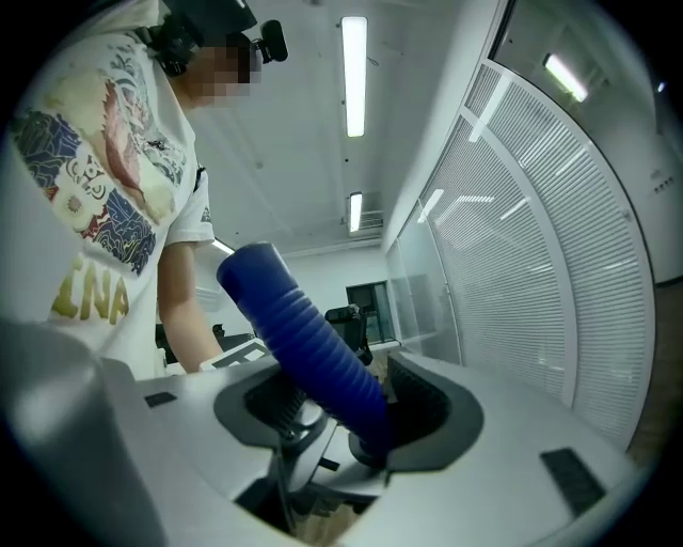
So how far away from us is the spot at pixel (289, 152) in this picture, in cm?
Somewhere near 223.0 centimeters.
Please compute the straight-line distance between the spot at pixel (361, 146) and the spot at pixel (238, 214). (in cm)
Just about 296.7 centimeters.
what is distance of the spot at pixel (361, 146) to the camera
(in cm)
242.6 centimeters or so.
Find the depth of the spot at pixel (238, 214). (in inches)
Looks like 125.1 inches.
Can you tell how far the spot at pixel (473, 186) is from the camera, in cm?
104.0 centimeters.
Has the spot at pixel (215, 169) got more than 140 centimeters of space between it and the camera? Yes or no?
yes
